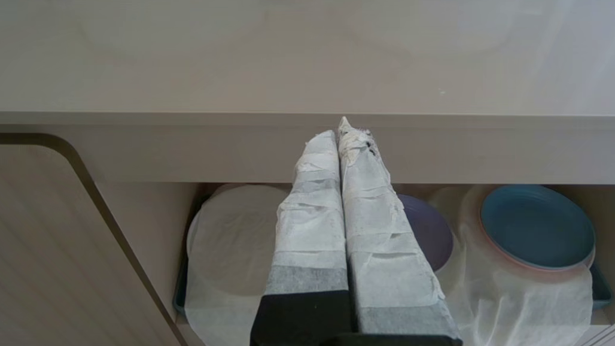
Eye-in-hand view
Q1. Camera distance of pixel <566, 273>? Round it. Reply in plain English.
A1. From the viewpoint of this photo, pixel <566, 273> is 0.67 m away.

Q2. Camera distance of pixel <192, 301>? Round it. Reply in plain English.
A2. From the viewpoint of this photo, pixel <192, 301> is 0.66 m away.

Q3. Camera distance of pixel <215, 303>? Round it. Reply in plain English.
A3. From the viewpoint of this photo, pixel <215, 303> is 0.66 m away.

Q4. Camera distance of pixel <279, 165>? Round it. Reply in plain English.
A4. From the viewpoint of this photo, pixel <279, 165> is 0.38 m away.

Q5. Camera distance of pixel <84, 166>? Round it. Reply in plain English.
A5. From the viewpoint of this photo, pixel <84, 166> is 0.38 m away.

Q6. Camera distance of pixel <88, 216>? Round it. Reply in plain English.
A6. From the viewpoint of this photo, pixel <88, 216> is 0.42 m away.

